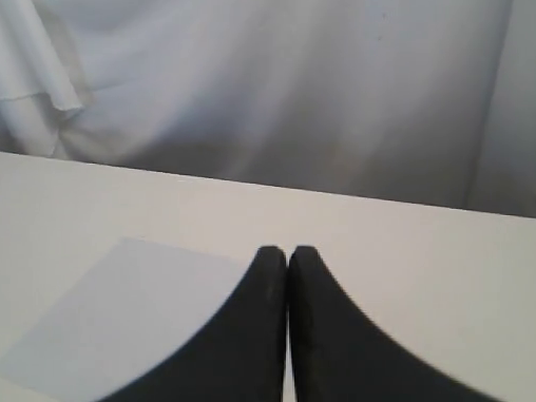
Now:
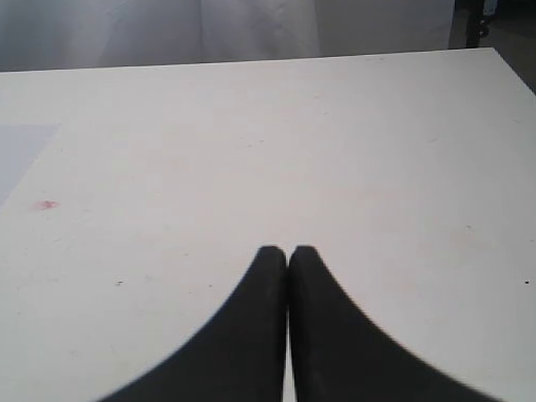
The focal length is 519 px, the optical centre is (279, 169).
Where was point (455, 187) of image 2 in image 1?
out of view
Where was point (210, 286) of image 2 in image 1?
out of view
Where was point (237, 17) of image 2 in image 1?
[529, 148]
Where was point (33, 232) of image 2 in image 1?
out of view
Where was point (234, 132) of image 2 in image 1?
out of view
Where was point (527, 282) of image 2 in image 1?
out of view
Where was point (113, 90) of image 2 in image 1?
[389, 245]
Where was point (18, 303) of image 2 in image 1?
out of view
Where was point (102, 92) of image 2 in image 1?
[378, 245]
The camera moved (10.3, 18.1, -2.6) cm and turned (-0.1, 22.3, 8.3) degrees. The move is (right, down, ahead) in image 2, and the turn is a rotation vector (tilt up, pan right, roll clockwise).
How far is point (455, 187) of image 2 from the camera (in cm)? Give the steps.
In image 1: out of view, so can't triangulate
Depth by eye ≈ 44.0 cm
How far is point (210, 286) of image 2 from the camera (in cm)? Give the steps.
In image 1: out of view, so can't triangulate
Depth by eye ≈ 35.9 cm
